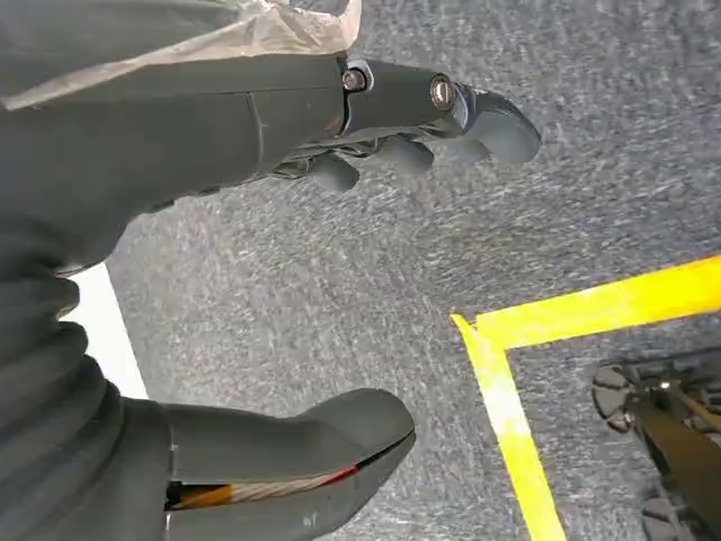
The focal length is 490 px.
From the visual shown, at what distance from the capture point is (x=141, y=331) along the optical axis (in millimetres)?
1519

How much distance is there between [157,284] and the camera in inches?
55.08

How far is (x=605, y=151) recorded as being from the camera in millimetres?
578

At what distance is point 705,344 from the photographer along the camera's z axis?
542 millimetres

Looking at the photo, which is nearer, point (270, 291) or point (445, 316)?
point (445, 316)

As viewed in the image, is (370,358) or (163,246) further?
(163,246)

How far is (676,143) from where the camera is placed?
52.6cm

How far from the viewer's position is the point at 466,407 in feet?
2.62

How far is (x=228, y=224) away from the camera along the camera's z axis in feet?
3.71

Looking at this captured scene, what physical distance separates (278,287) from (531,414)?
22.86 inches

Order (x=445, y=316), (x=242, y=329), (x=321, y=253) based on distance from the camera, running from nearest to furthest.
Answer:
(x=445, y=316), (x=321, y=253), (x=242, y=329)

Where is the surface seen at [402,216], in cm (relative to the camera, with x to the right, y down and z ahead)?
(7.2, -8.9, 80.7)

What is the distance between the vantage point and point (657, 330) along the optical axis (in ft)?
1.89

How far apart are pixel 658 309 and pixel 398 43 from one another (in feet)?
1.76

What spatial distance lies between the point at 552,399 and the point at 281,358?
0.62m

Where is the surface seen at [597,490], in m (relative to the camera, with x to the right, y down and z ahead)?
(0.352, 0.328, 0.677)

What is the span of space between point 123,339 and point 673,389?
4.992 feet

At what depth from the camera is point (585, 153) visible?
0.59 m

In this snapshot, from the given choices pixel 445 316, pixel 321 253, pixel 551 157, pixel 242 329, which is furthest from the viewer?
pixel 242 329

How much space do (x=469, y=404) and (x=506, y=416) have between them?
6.7cm

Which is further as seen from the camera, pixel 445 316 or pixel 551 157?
pixel 445 316

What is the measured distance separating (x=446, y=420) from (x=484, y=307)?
232mm

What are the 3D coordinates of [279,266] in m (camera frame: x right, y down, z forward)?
(-0.165, -0.008, 1.045)
